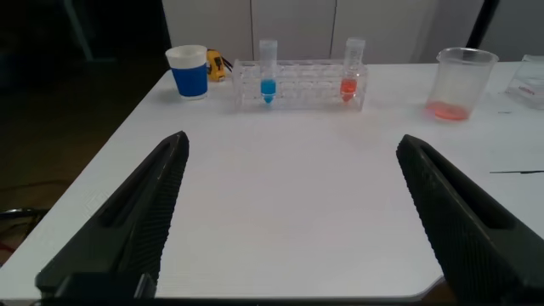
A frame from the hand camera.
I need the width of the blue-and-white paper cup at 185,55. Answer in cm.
~6.2 cm
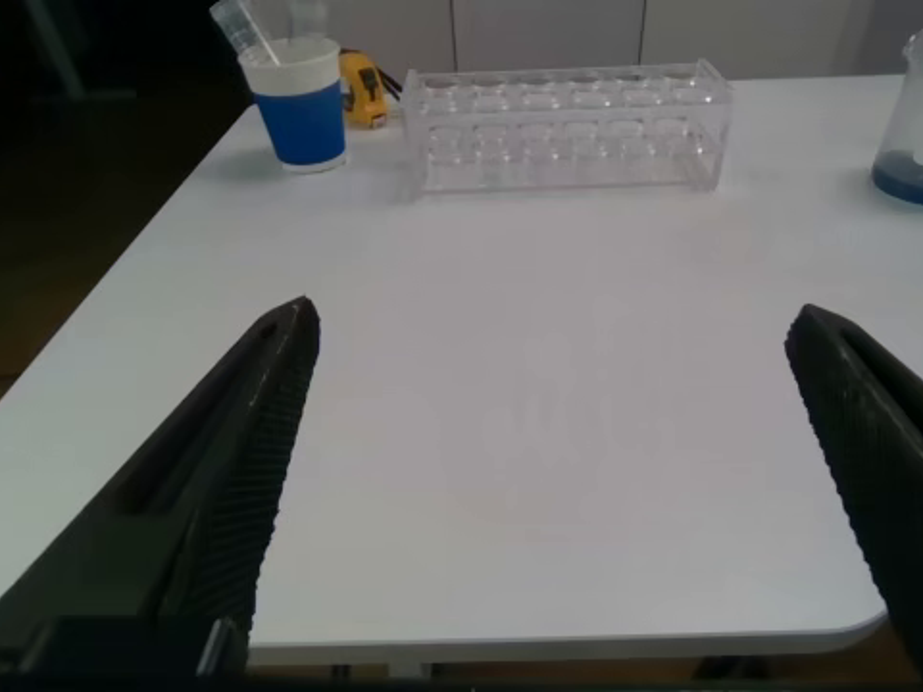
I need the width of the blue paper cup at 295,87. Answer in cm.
~6.3 cm
